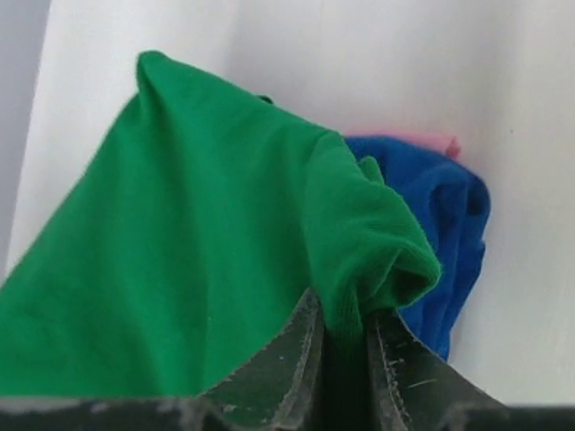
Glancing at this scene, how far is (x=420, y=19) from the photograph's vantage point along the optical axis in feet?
1.20

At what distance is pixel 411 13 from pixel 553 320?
209mm

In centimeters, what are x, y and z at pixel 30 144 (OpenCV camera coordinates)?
(-24.4, -6.8, 58.3)

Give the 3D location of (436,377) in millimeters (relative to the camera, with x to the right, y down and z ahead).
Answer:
(23, 25, 87)

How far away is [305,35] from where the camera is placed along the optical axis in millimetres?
413

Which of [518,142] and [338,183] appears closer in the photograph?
[338,183]

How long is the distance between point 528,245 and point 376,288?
22.1 cm

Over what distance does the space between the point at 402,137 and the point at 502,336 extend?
0.442 ft

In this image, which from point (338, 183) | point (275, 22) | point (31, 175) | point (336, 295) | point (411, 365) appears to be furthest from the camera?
point (31, 175)

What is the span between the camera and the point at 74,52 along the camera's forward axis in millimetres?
556

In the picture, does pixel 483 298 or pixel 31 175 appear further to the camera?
pixel 31 175

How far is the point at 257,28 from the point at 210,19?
1.91 inches

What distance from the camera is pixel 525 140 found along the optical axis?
12.66 inches

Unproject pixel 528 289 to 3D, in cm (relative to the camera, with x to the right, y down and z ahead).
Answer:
(13.5, 4.1, 31.4)

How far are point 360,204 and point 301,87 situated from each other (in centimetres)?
27.2

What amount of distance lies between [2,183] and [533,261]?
0.51 m

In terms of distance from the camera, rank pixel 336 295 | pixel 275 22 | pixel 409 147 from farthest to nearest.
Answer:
pixel 275 22 → pixel 409 147 → pixel 336 295

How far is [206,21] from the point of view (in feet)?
1.53

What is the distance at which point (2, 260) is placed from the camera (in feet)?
2.01

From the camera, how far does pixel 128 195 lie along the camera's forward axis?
27.7 cm

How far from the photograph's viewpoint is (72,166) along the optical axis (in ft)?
1.78

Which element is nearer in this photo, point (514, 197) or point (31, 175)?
point (514, 197)

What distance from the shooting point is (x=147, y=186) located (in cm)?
27.7
